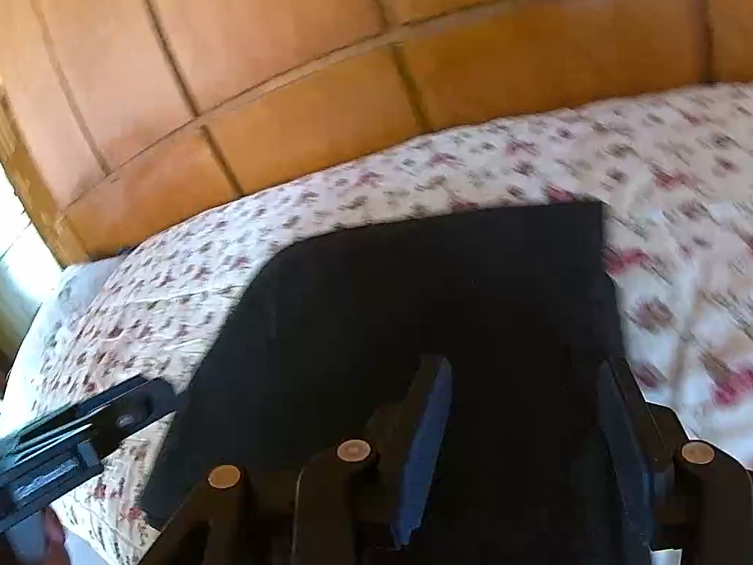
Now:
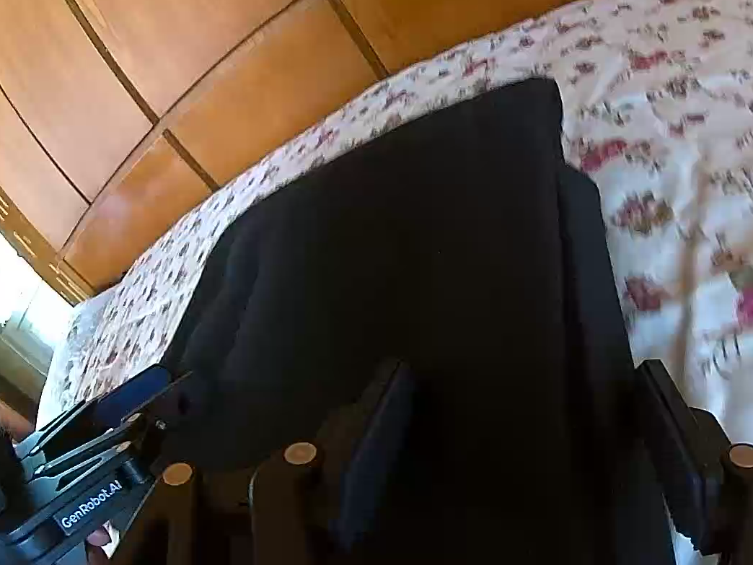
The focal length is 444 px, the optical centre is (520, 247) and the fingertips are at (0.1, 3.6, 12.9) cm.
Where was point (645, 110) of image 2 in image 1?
[662, 228]
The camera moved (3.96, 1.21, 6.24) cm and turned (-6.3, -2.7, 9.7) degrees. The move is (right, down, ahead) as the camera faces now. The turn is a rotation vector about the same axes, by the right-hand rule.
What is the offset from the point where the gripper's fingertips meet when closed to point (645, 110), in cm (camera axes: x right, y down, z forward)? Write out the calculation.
Same point in image 1: (662, 228)
Lens distortion: too large to triangulate
Estimated depth ≈ 24.1 cm
Right of the camera ≈ 7.2 cm
Down from the camera ≈ -7.9 cm
Offset = (right, down, depth) - fingertips = (7.2, -7.9, 24.1) - (0.1, 3.6, 12.9) = (7.1, -11.5, 11.2) cm
Would the fingertips close on that exact spot? no
